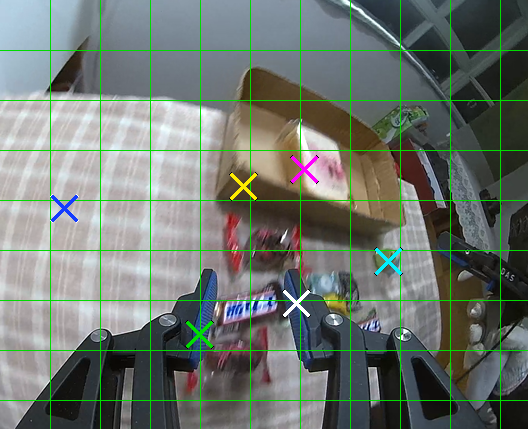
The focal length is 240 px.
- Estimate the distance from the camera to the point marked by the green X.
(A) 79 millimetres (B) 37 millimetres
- (A)
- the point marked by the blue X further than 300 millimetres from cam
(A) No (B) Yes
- (A)
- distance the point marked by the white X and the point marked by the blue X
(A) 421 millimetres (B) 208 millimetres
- (B)
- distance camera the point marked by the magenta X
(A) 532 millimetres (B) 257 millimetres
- (B)
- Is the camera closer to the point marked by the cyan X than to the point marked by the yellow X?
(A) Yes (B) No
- (B)
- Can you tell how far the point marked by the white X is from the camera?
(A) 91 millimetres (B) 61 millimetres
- (A)
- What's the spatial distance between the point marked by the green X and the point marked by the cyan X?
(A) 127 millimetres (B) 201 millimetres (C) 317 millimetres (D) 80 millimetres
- (C)
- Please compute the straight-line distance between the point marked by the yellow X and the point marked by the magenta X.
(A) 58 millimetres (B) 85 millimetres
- (B)
